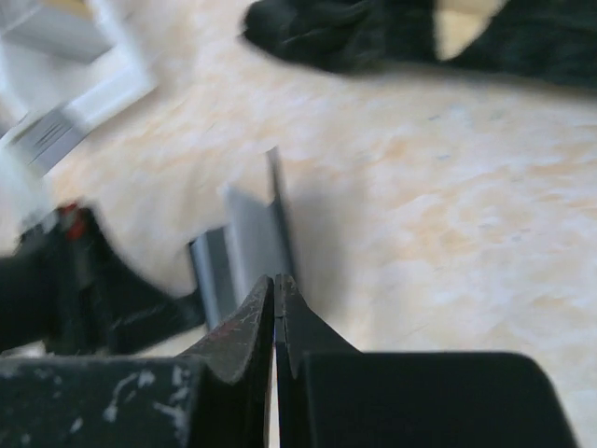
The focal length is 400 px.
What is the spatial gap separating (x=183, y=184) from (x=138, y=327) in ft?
0.46

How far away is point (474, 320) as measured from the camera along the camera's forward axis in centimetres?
26.4

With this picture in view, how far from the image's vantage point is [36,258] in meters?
0.22

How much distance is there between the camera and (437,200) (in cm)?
29.5

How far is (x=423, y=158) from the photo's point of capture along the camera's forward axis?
307 mm

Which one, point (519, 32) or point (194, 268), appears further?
point (194, 268)

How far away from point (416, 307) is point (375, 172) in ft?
0.35

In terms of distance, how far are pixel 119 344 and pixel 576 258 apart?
0.964 feet

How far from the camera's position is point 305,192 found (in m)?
0.32

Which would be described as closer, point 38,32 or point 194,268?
point 194,268

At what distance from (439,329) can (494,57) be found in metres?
0.18

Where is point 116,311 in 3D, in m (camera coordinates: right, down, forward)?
(-0.116, 0.056, 0.253)

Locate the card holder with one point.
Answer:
(251, 234)

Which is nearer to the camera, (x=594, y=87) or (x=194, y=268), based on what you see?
(x=594, y=87)

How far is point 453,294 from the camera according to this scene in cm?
27.2

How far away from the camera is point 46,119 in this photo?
23.0cm

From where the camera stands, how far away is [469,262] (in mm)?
276

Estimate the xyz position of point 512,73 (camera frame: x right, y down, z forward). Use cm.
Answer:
(14.5, -10.2, 27.5)
